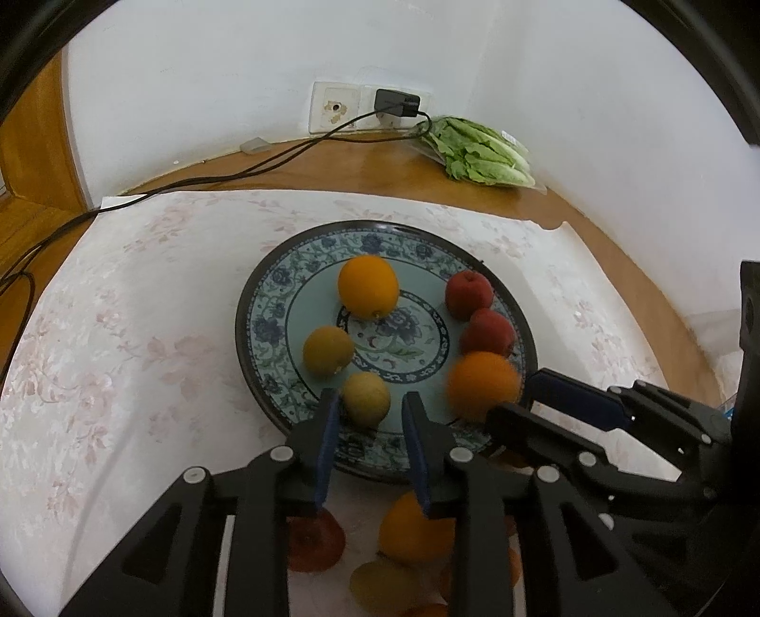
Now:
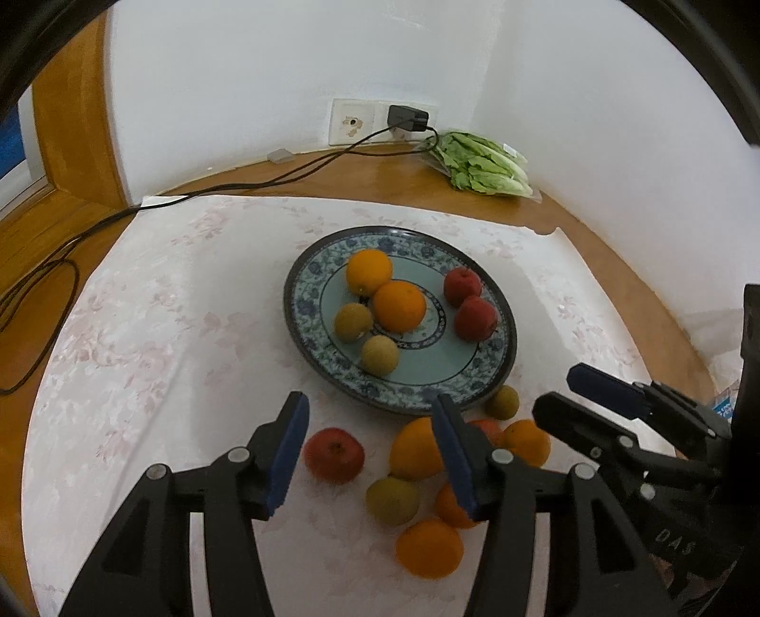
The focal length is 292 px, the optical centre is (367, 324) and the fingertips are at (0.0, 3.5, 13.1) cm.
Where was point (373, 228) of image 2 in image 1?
[356, 223]
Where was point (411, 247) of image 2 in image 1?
[403, 246]
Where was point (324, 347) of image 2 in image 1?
[289, 387]
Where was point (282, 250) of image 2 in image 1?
[246, 253]
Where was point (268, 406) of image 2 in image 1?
[222, 465]
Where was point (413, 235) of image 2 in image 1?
[405, 231]
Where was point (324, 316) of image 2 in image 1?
[291, 342]
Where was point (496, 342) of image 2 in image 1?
[512, 367]
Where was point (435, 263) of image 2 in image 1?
[433, 265]
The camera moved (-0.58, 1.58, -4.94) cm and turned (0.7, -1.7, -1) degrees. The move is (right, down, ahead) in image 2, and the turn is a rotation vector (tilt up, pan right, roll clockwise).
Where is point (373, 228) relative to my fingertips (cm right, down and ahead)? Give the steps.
Same point in image 1: (356, 223)
Lens distortion: small
With the camera's turn undone = (356, 223) rotated by (-0.7, 1.7, 1) degrees = (366, 227)
Shift in x = 366 - 373 = -7 px, too small to triangulate
Estimated depth ≈ 25.5 cm
Right of the camera ≈ 0.6 cm
Down from the camera ≈ -8.7 cm
From the fingertips = (right, down, depth) - fingertips = (0.6, -8.7, 25.5) - (0.0, 3.5, 13.1) = (0.6, -12.2, 12.4) cm
Between the fingers? no
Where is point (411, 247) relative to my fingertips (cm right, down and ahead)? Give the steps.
Same point in image 1: (403, 246)
Lens distortion: small
With the camera's turn undone = (403, 246) rotated by (-0.7, 1.7, 1) degrees = (413, 250)
Shift in y = 250 - 247 = 3 px, too small to triangulate
Estimated depth ≈ 26.0 cm
Right of the camera ≈ 4.0 cm
Down from the camera ≈ -7.1 cm
From the fingertips = (right, down, depth) - fingertips = (4.0, -7.1, 26.0) - (0.0, 3.5, 13.1) = (4.0, -10.6, 12.9) cm
Between the fingers? no
